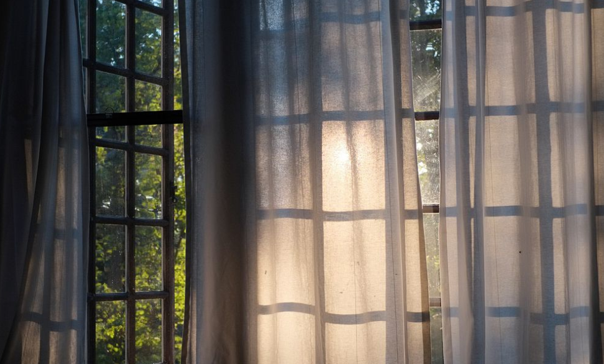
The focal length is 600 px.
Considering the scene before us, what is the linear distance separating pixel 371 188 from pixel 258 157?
470mm

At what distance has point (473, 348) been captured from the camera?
2193mm

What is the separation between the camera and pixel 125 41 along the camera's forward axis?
2.76 m

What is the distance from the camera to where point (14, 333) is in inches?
97.4

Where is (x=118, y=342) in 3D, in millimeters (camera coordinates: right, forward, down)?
(-801, 2639, 700)

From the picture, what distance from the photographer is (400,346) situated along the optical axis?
2.25 m

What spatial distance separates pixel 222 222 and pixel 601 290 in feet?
4.75

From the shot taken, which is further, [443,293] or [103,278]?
[103,278]

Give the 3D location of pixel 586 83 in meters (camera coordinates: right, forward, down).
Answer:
(1.04, 2.21, -0.36)

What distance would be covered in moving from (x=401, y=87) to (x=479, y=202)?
20.8 inches

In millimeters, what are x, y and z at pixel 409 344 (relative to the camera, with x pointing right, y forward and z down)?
(408, 2283, 613)

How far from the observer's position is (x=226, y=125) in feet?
8.10

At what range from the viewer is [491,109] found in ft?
7.47

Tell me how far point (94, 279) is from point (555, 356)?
1.90 metres

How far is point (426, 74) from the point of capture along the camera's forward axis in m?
2.46

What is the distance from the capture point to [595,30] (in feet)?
7.39

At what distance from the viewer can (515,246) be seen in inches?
87.7

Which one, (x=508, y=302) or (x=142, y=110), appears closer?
(x=508, y=302)

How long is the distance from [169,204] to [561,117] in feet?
5.44

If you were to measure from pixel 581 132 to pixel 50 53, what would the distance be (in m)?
2.18
